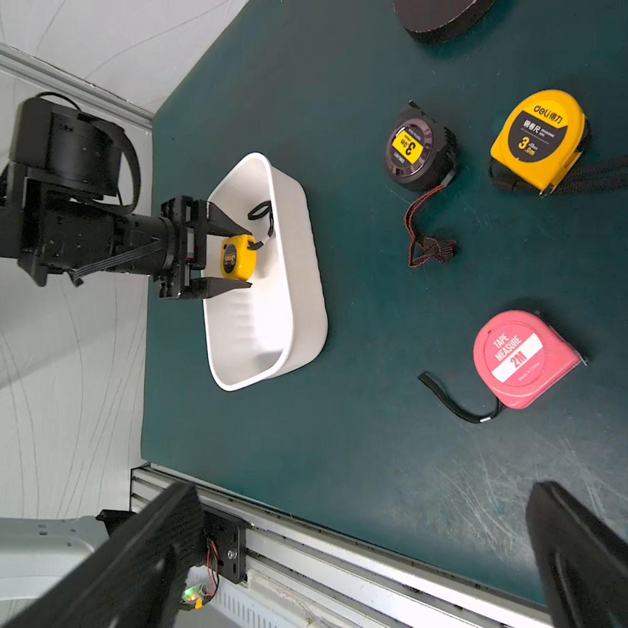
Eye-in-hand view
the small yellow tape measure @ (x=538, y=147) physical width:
5.9 centimetres
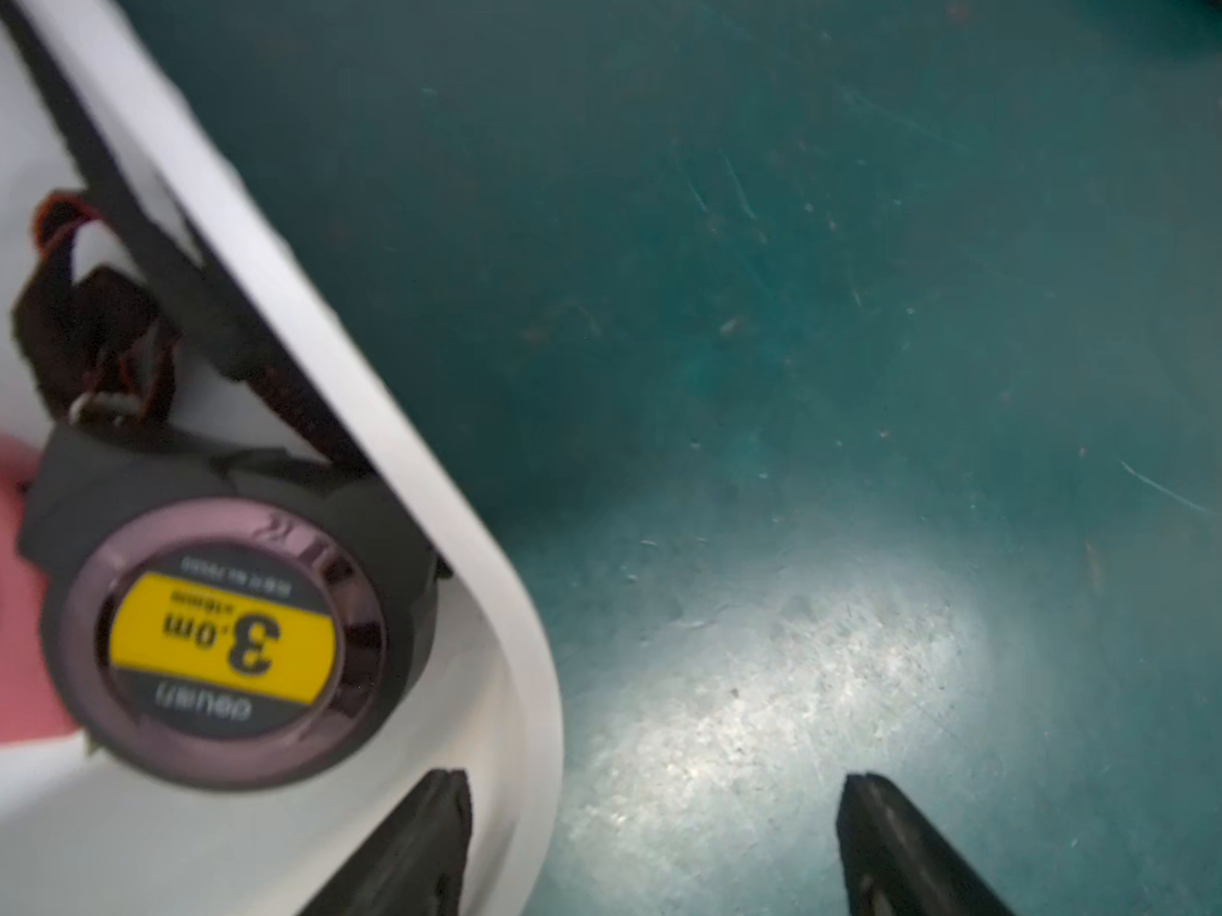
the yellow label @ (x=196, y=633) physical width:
1.5 centimetres
